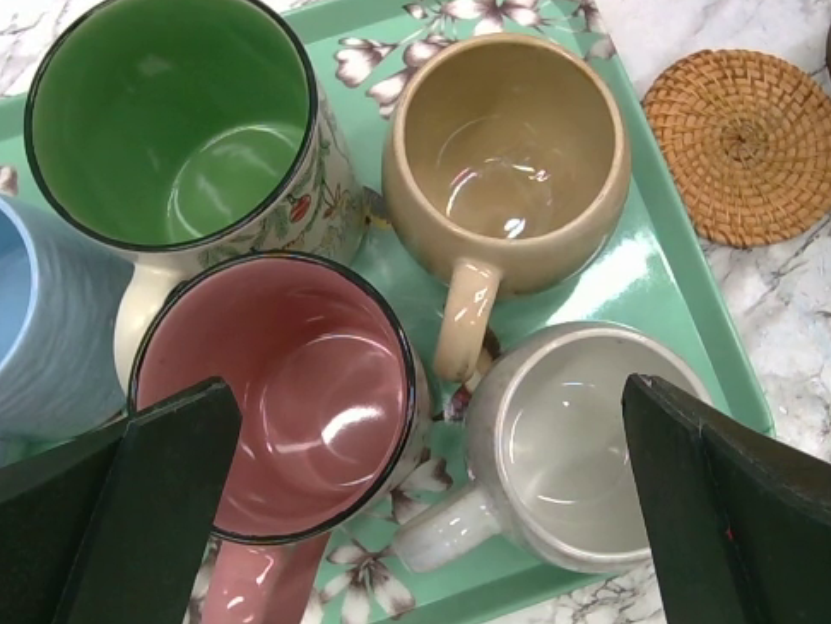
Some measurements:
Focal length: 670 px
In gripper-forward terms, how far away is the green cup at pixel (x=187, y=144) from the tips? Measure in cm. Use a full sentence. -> The remaining forward travel before the fingers are even with the green cup at pixel (x=187, y=144) is 17.7 cm.
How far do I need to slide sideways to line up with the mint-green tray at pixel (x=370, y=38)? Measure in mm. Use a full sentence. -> The side offset from the fingertips to the mint-green tray at pixel (x=370, y=38) works out to 39 mm left.
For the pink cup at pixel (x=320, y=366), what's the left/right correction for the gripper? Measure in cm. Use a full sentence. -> The lateral move that lines the hand up with the pink cup at pixel (x=320, y=366) is 5.6 cm left.
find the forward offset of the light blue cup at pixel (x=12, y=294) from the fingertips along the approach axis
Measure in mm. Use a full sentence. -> The fingertips would draw level with the light blue cup at pixel (x=12, y=294) after a forward move of 128 mm.
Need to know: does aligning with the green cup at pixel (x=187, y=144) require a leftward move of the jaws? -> Yep
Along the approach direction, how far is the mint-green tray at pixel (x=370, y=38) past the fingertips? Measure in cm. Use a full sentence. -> The forward distance from the fingertips along the gripper's pointing direction to the mint-green tray at pixel (x=370, y=38) is 25.6 cm.
